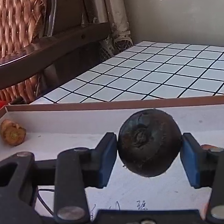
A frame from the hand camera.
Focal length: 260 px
How much further away from here is the dark round fruit at 149,142 than pixel 222,166? (Unit: inches)

It's 2.0 inches deeper.

Quick one: pixel 183,121 or pixel 135,143, which is farther out from the camera?

That would be pixel 183,121.

How far is pixel 222,88 from me, looking through this camera? (Unit: inches)

It's 14.0 inches away.

If you stretched a string from the dark round fruit at 149,142 straight to pixel 112,107, how long would it be? (Unit: inches)

~6.7 inches

How much distance separates the camera from pixel 42,117? (Unit: inches)

13.3 inches from the camera.

